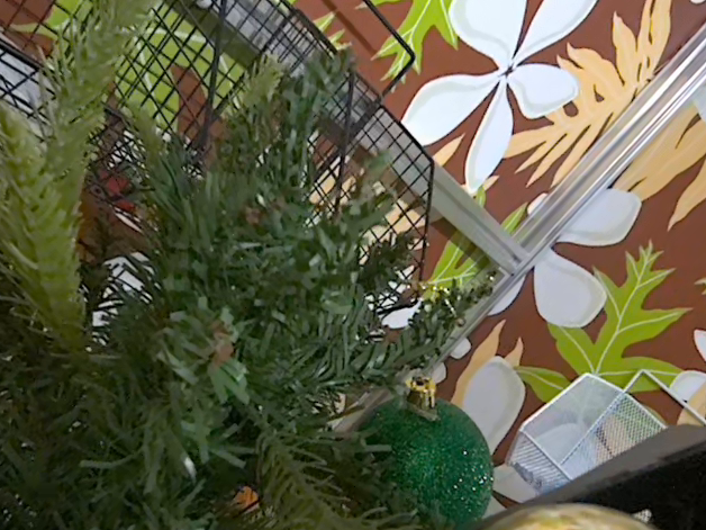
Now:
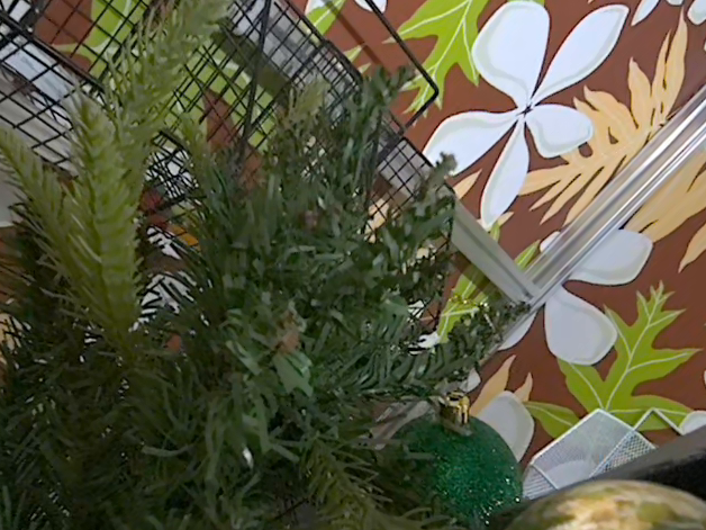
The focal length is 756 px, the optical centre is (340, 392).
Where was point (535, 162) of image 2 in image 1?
[519, 124]
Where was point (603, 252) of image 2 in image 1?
[591, 213]
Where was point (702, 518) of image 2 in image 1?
moved
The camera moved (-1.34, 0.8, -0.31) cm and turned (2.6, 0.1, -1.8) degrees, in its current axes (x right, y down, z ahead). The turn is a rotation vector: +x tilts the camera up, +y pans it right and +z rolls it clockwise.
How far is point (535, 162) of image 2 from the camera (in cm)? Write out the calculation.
Same point in image 1: (519, 124)
Lens distortion: small, but non-square pixels can throw off triangulation
Depth by eye ~ 76.7 cm
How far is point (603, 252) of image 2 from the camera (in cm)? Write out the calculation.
Same point in image 1: (591, 213)
Lens distortion: small, but non-square pixels can throw off triangulation
Depth by eye ~ 88.5 cm
